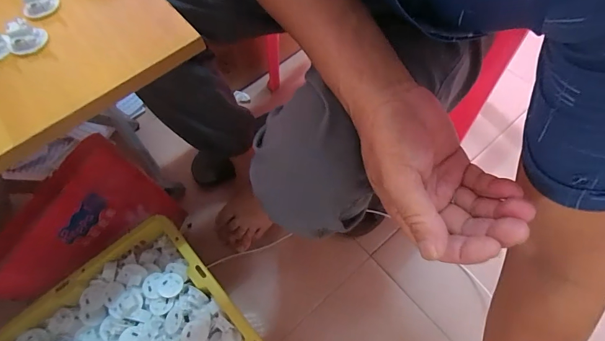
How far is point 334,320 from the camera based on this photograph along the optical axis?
672 millimetres

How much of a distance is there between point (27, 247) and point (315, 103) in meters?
0.441

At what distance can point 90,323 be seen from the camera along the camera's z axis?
47.0 centimetres

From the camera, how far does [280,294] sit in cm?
67.6

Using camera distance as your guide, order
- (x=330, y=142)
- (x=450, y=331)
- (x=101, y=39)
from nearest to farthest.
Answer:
1. (x=330, y=142)
2. (x=101, y=39)
3. (x=450, y=331)

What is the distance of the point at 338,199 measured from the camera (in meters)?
0.285

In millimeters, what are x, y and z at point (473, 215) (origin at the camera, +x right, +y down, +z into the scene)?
(127, 33, 259)

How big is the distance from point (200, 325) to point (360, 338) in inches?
13.65

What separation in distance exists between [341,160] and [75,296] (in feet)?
1.449

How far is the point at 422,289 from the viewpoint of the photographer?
67.7cm

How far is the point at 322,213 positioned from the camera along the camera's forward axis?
28.8cm

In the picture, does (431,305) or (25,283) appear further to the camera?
(431,305)

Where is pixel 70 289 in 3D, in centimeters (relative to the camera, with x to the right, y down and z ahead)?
(-31.4, 16.2, 47.3)

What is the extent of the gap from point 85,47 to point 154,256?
31.1 cm

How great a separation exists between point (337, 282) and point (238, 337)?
0.295 meters

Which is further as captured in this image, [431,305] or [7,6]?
[431,305]

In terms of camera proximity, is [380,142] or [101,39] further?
[101,39]

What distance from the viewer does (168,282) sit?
468 mm

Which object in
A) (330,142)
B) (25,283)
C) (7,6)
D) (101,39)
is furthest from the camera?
(25,283)

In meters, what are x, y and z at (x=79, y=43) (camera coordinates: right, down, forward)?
(-0.203, -0.116, 0.318)

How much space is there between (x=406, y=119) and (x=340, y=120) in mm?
55

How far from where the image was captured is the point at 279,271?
69.0cm

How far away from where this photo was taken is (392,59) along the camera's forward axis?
0.905 ft
